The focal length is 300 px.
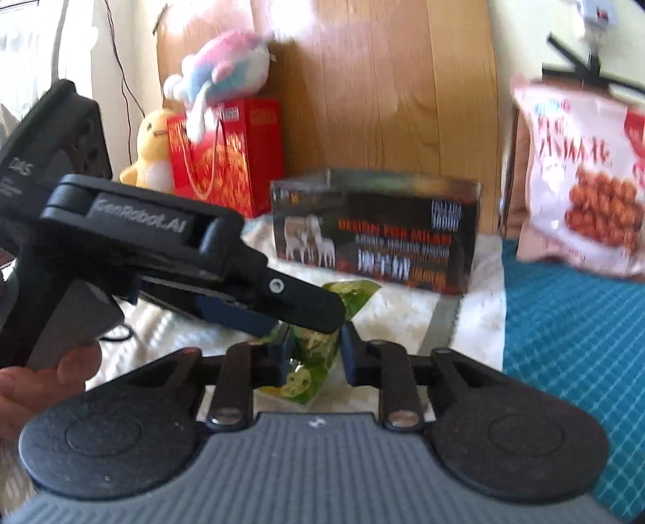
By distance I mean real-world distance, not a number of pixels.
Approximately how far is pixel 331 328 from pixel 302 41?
0.48 metres

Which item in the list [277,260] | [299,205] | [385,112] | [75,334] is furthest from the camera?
[385,112]

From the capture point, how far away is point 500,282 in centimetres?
23.8

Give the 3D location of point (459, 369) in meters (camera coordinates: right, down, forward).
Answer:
(0.044, 0.033, 0.079)

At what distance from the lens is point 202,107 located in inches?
14.81

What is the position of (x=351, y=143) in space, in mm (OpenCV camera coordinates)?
(56, -185, 450)

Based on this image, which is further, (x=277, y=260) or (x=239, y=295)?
(x=277, y=260)

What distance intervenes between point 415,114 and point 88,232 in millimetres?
419

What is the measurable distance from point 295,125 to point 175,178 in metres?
0.26

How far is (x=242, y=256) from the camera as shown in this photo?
92mm

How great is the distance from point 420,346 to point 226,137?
41.3 cm

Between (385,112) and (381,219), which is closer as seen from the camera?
(381,219)

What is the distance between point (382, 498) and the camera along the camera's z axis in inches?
1.39

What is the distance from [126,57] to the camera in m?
0.60

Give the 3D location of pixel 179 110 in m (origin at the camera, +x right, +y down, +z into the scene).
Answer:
(-0.320, -0.350, 0.588)

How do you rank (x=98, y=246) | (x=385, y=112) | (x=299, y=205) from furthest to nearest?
1. (x=385, y=112)
2. (x=299, y=205)
3. (x=98, y=246)

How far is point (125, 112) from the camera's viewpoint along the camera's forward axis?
0.67m

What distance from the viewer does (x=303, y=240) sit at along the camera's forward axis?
11.61 inches

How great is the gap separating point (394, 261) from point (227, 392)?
207 millimetres

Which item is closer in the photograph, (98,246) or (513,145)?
(98,246)

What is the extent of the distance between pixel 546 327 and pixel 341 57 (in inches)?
17.40

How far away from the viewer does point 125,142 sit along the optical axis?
2.314 ft

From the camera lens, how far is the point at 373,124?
41.6 cm
